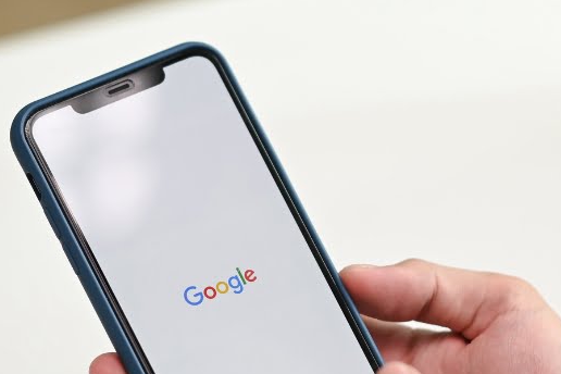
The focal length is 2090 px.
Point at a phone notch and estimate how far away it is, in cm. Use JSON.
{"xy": [119, 89], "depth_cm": 64.6}
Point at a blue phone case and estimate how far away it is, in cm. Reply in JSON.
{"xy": [120, 328], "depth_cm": 61.9}
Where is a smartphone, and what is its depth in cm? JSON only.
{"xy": [214, 289], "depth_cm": 63.4}
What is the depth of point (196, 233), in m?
0.638
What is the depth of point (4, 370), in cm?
69.4
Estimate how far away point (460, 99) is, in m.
0.795
